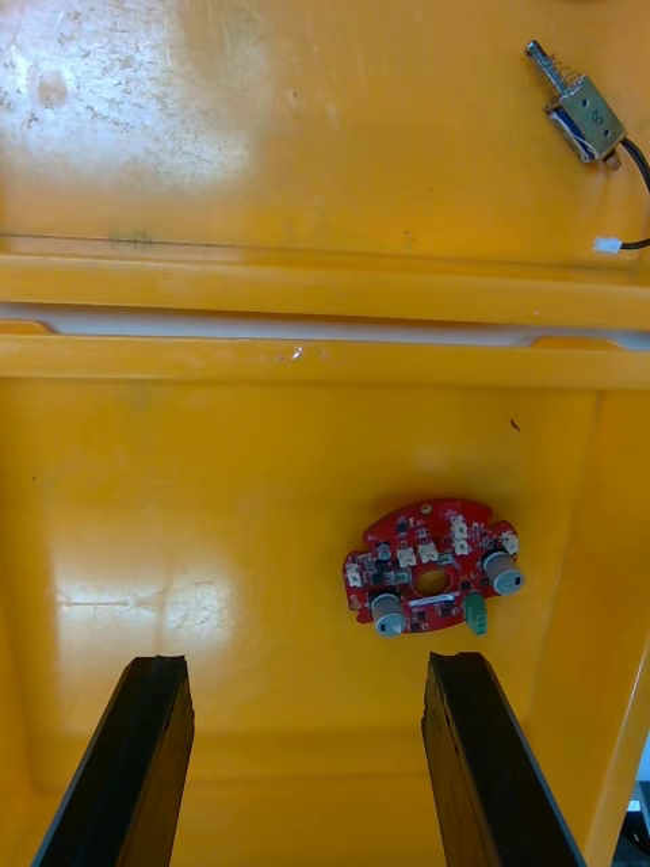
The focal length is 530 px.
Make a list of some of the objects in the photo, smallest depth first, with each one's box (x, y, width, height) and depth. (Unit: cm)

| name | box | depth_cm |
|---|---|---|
| yellow plastic bin | [0, 0, 650, 331] | 22.2 |
| yellow plastic bin | [0, 325, 650, 542] | 26.2 |
| red circuit board | [343, 499, 176, 134] | 26.4 |

